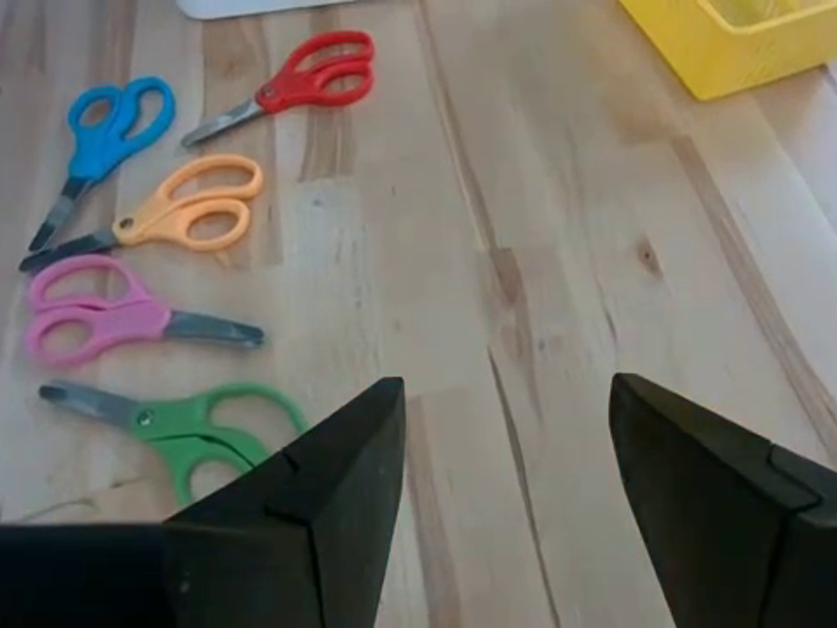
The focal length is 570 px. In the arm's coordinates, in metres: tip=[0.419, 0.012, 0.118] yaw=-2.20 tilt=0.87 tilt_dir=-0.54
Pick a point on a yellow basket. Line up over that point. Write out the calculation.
Yellow basket: at (748, 46)
Going straight down, the gripper lands at: (526, 516)
Error right in the picture ≈ 0.117 m
Error up in the picture ≈ 0.208 m
Picture right, in the arm's axes = (cos(yaw), sin(yaw)) = (cos(-2.20), sin(-2.20)) = (-0.589, -0.808)
Picture up, in the arm's axes = (-sin(yaw), cos(yaw)) = (0.808, -0.589)
Move = error right × picture right + error up × picture up = 0.117 × (-0.589, -0.808) + 0.208 × (0.808, -0.589) = (0.099, -0.217) m
New position = tip + move = (0.419, 0.012) + (0.099, -0.217) = (0.518, -0.205) m
Length of the move = √(0.099² + (-0.217)²) = 0.239 m
Already lined up (within 0.02 m)? 0.239 ≥ 0.02, so no
